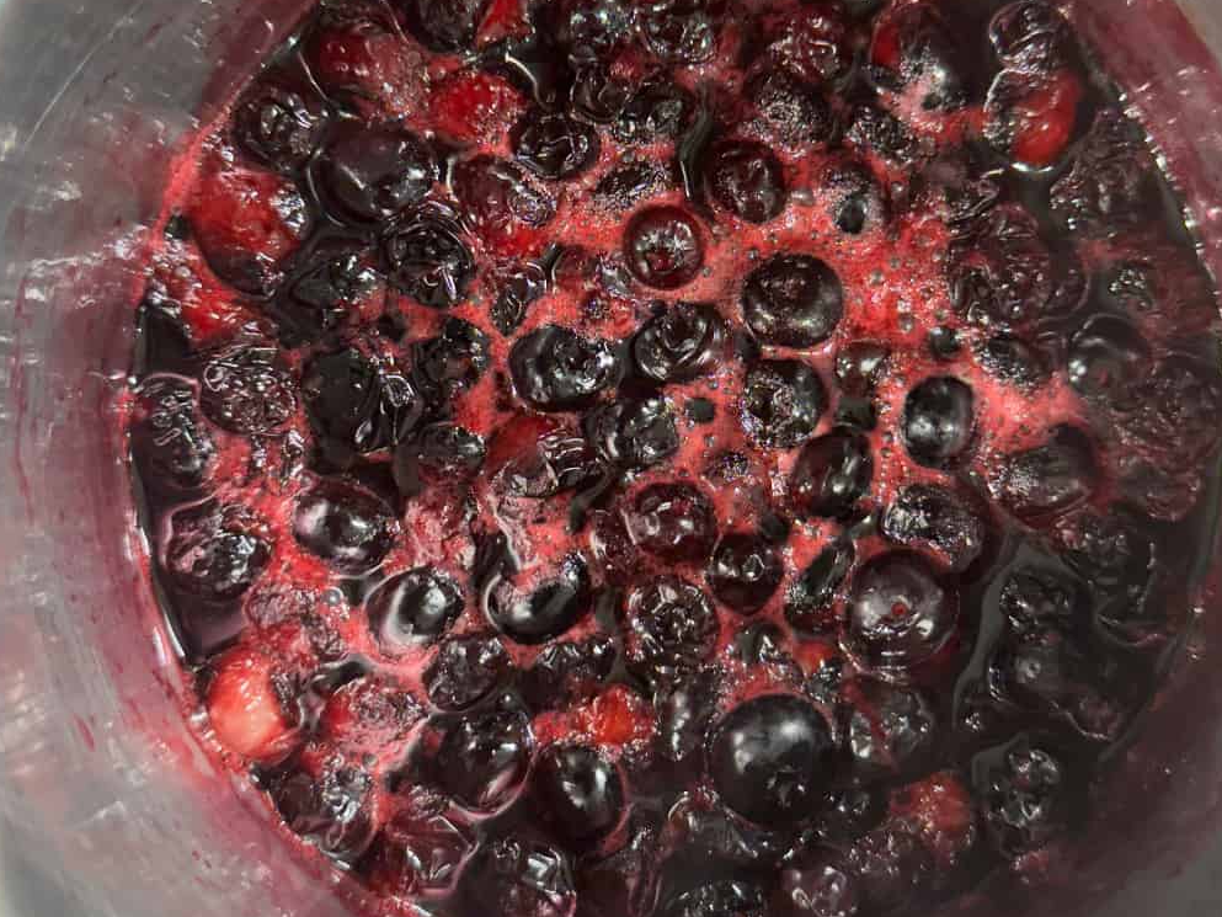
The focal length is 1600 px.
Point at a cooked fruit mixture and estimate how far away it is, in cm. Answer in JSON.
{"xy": [677, 424], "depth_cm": 20.6}
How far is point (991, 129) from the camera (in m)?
0.207
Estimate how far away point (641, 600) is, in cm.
20.1
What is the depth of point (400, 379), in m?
0.203
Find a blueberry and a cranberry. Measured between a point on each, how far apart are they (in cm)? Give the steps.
Blueberry: pixel (773, 760), depth ≈ 19.8 cm
Cranberry: pixel (245, 224), depth ≈ 20.2 cm
Gap across the image ≈ 9.4 cm
Depth gap = 20.2 − 19.8 = 0.4 cm
Straight-line distance = √(gap across the image² + depth gap²) = √(9.4² + 0.4²) = 9.4 cm
